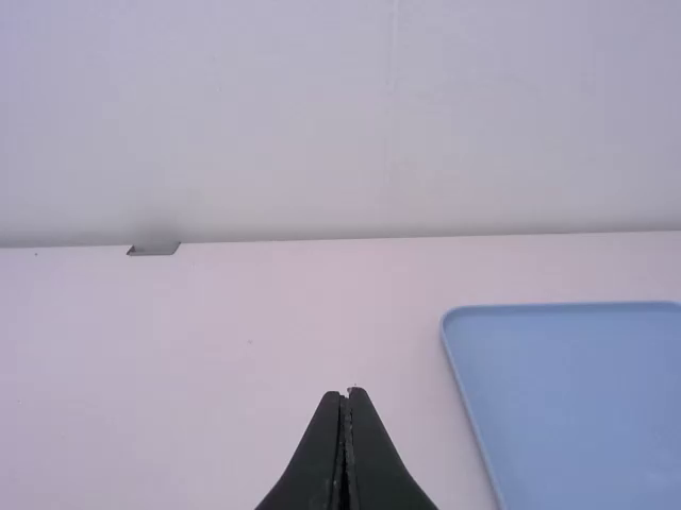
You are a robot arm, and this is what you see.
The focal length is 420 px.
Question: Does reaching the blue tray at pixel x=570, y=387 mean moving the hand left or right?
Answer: Hmm, right.

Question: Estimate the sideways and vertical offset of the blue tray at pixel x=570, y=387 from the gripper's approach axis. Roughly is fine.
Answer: You'd move 0.19 metres right and 0.18 metres down.

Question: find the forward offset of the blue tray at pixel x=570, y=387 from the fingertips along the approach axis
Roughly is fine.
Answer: 0.20 metres more.

